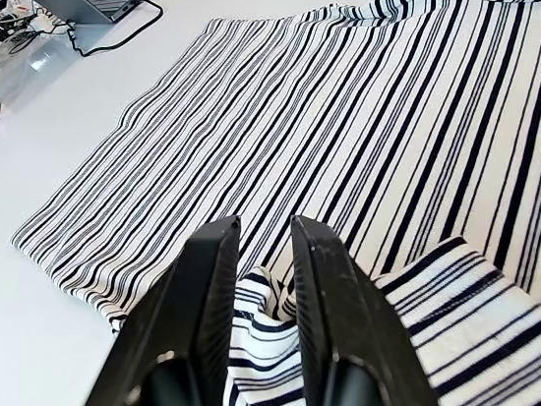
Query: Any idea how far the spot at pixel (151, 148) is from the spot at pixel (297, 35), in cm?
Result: approx. 18.0 centimetres
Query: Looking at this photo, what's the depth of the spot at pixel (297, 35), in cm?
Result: approx. 30.0 centimetres
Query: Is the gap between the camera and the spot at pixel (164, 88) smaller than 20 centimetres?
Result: no
